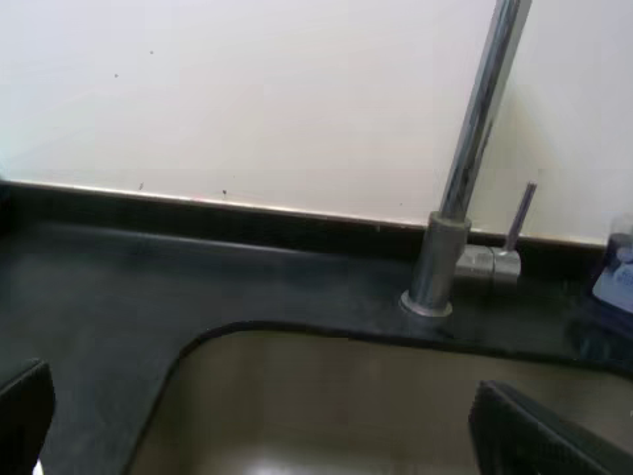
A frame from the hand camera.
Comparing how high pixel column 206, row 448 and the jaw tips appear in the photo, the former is lower.
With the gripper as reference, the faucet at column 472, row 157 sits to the right.
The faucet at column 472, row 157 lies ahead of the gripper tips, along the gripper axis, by 0.291 m.
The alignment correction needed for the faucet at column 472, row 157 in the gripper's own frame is 0.176 m right and 0.038 m down.
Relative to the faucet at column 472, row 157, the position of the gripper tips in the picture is lower.
